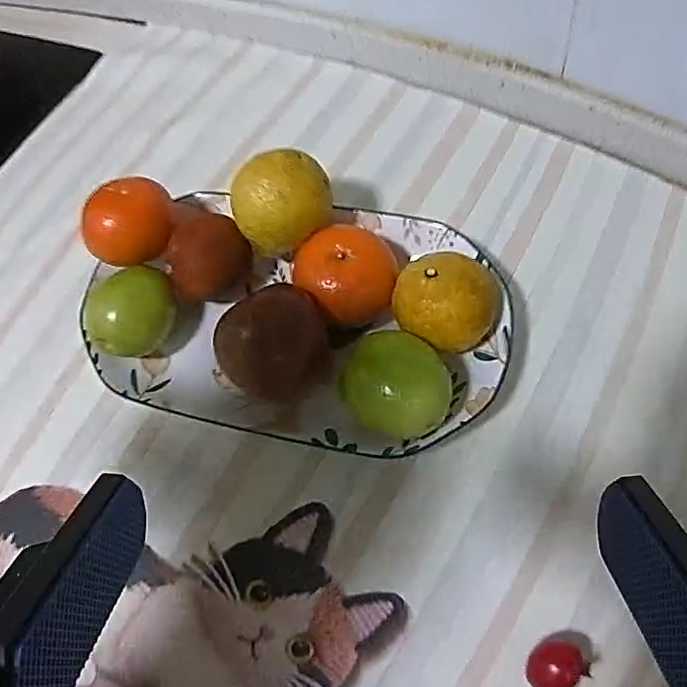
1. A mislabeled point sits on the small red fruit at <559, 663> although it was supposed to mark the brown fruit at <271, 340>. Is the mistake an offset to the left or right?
Right.
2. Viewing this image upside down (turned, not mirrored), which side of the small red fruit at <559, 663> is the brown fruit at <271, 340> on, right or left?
Right.
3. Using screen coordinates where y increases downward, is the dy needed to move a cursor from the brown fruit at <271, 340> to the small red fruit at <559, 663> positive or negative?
Positive.
